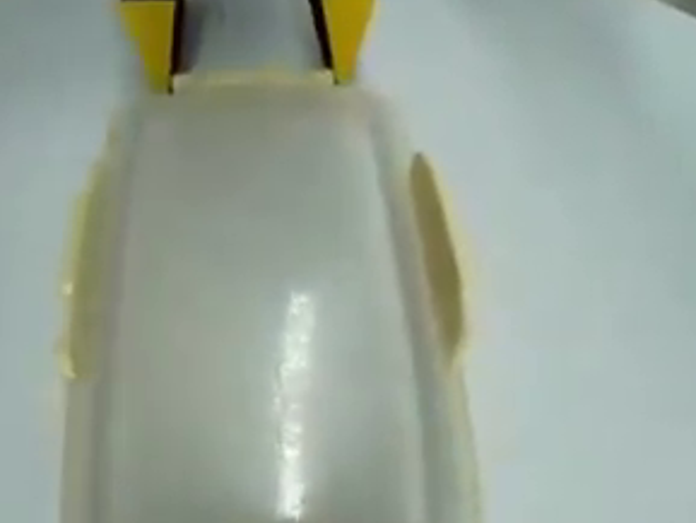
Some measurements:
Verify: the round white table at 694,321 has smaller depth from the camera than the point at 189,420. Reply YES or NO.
NO.
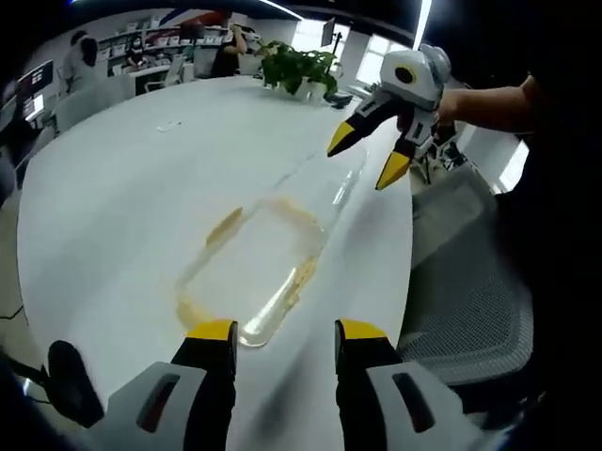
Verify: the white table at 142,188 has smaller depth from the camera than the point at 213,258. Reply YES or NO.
NO.
